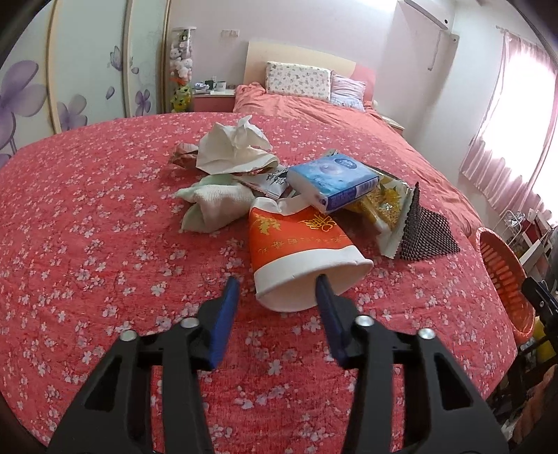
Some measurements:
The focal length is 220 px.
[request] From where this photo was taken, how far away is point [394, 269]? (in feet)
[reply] Approx. 0.6 ft
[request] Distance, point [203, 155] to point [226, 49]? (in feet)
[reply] Approx. 7.5 ft
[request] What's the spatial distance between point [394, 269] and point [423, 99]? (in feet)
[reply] Approx. 11.1 ft
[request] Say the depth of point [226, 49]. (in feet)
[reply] Approx. 5.3 ft
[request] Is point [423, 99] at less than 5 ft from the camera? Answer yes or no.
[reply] No
